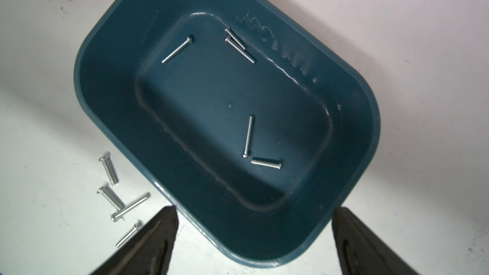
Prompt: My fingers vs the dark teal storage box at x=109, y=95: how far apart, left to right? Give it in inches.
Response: The left/right gap between the gripper fingers and the dark teal storage box at x=109, y=95 measures 5.5 in to the left.

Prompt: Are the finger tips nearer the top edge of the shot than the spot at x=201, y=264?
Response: Yes.

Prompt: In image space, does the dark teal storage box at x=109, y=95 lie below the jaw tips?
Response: No.

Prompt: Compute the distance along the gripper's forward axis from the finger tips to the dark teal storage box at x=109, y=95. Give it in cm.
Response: Moving straight along its axis, the tool tip reaches the level of the dark teal storage box at x=109, y=95 after 10.6 cm.

